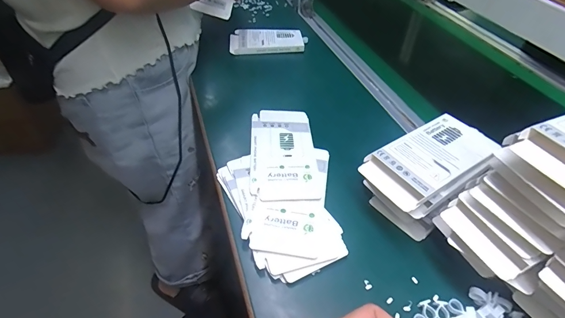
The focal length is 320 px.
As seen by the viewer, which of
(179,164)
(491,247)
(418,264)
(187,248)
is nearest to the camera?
(491,247)

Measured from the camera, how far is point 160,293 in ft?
3.262

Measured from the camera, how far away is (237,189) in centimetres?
40.7

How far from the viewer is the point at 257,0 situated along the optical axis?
0.854 metres

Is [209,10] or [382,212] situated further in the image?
[209,10]

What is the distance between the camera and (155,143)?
0.614m

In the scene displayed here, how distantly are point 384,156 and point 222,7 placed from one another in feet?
1.433

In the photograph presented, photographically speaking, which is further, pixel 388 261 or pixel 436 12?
pixel 436 12

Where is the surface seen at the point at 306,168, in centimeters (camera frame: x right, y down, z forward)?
(3.2, 1.3, 42.6)

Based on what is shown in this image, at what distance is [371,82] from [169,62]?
1.218 feet

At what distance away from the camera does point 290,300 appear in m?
0.330

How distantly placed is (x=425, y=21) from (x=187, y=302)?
42.79 inches

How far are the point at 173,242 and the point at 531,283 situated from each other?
2.395ft

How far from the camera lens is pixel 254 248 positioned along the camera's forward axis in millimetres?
350

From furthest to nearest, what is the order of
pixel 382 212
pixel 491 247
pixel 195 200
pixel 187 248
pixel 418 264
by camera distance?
pixel 187 248, pixel 195 200, pixel 382 212, pixel 418 264, pixel 491 247

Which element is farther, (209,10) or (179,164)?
(179,164)

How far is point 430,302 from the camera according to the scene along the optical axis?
12.59 inches

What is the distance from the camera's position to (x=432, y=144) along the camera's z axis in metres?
0.381

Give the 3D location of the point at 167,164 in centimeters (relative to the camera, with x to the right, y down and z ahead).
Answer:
(-22.5, 1.1, 62.5)

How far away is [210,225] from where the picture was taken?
810 mm

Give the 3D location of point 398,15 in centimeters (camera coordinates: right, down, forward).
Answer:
(33.0, -40.9, 91.5)

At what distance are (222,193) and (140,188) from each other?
0.354 metres

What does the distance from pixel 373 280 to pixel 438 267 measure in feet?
0.244
